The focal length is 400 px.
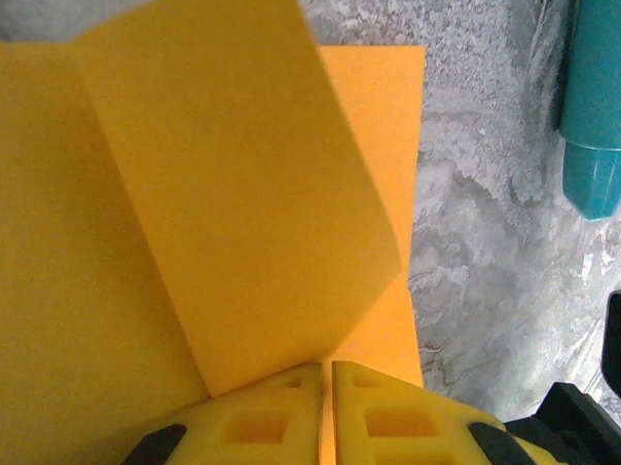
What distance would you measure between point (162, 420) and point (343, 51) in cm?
7.0

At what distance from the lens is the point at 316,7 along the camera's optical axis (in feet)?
0.22

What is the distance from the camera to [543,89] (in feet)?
0.46

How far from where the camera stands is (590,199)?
0.16 meters

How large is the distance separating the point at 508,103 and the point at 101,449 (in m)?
0.13

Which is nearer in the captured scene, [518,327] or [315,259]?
[315,259]

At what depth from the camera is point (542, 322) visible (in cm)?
23.0

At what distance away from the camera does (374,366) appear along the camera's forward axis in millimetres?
105

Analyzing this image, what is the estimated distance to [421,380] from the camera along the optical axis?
0.12m

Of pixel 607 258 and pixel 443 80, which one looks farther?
pixel 607 258

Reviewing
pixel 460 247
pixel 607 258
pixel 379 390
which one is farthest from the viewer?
pixel 607 258

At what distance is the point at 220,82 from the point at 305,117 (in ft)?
0.05

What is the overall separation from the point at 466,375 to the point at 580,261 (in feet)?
0.49

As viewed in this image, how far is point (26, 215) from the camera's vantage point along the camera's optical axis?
46 mm

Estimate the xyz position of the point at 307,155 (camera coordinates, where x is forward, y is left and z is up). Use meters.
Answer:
(0.067, 0.000, 0.013)

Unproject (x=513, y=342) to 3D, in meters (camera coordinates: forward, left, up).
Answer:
(0.199, -0.102, -0.055)

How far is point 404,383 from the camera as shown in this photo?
77 mm

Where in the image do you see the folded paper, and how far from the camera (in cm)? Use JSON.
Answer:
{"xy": [242, 191], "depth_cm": 6.1}
